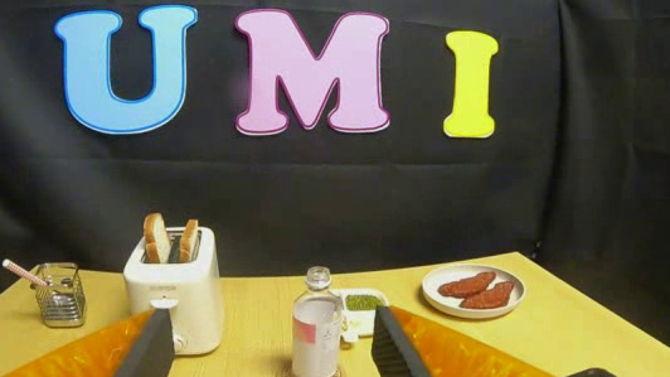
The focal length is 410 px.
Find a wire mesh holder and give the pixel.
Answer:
[61, 294]

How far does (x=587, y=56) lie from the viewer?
103.6 cm

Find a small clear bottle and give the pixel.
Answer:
(315, 333)

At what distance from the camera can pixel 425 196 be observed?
3.346 feet

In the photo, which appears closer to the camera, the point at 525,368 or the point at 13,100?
the point at 525,368

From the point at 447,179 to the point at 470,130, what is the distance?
0.16m

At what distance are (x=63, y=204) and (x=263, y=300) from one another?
488 mm

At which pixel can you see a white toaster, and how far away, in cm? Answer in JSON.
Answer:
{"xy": [176, 290], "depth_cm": 49.5}

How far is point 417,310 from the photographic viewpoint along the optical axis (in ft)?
2.31

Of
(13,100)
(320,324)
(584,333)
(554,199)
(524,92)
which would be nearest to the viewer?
(320,324)

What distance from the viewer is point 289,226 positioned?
921 mm

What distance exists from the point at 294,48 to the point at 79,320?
747 mm

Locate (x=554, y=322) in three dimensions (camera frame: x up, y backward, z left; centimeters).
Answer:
(-27.5, -61.6, -38.9)

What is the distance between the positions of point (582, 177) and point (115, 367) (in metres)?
1.31

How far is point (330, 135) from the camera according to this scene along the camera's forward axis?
907mm

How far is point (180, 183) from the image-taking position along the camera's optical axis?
2.724 ft

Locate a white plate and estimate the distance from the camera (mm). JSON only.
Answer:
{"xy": [472, 291], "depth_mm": 730}

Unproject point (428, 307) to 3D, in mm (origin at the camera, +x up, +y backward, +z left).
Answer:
(-249, -716, -175)

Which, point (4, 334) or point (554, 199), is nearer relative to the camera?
point (4, 334)

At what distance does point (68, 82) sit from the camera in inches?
27.94

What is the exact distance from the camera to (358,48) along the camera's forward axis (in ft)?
2.91
